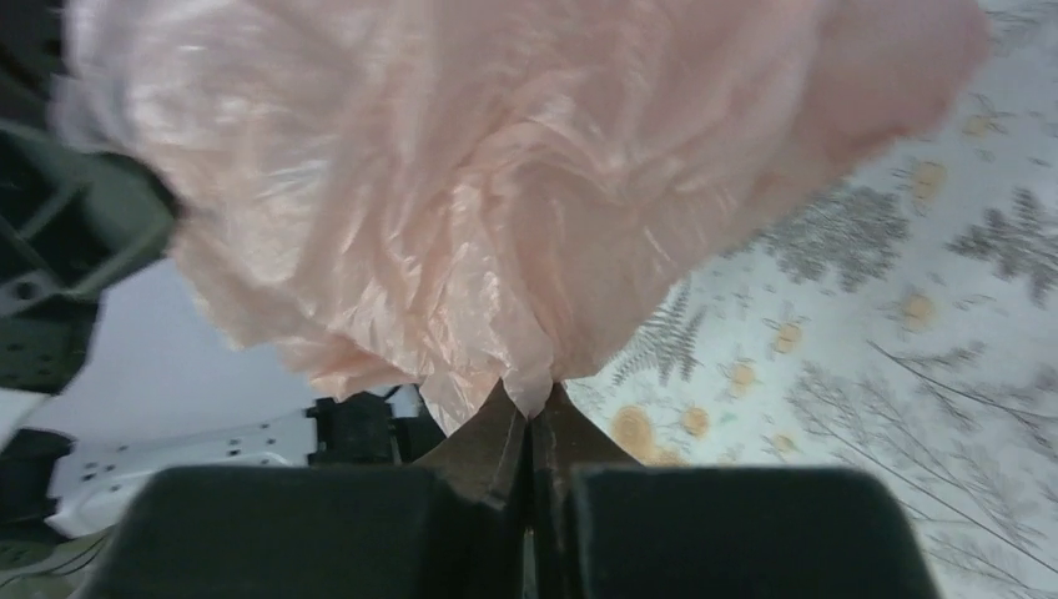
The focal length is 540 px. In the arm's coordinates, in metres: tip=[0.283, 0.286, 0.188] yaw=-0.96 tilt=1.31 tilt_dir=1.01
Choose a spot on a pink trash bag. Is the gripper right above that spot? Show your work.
Pink trash bag: pixel (376, 250)
Where the gripper would land: (531, 371)
Offset right in the picture ~ 0.001 m
Offset up in the picture ~ 0.026 m
Picture right, in the arm's axes = (cos(yaw), sin(yaw)) = (cos(-0.96), sin(-0.96)) = (0.574, -0.819)
Picture up, in the arm's axes = (-sin(yaw), cos(yaw)) = (0.819, 0.574)
Move = offset right * picture right + offset up * picture up = 0.001 * (0.574, -0.819) + 0.026 * (0.819, 0.574) = (0.022, 0.014) m
New position = tip + move = (0.283, 0.286) + (0.022, 0.014) = (0.305, 0.300) m
Distance to move = sqrt(0.022**2 + 0.014**2) = 0.026 m
Lined up (within 0.02 m)? 0.026 >= 0.02, so no
